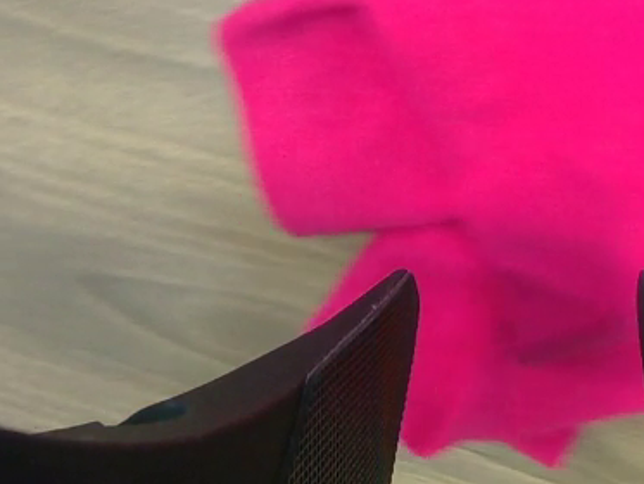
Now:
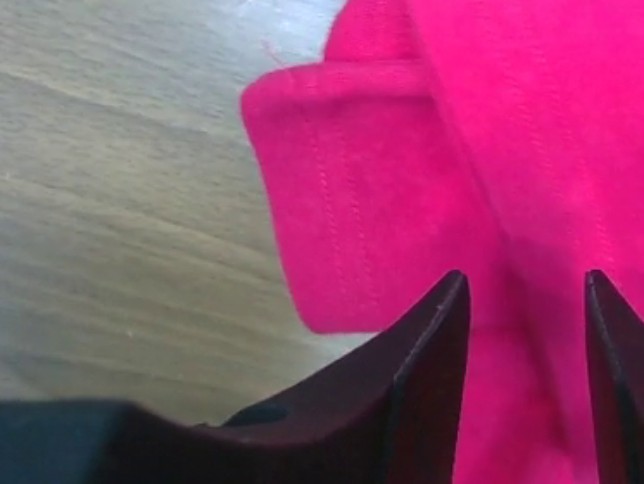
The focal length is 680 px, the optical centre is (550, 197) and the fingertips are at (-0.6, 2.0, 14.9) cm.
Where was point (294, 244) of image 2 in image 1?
[266, 155]
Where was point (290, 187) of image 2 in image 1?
[262, 105]
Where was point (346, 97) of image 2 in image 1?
[299, 18]
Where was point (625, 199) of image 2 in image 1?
[541, 83]
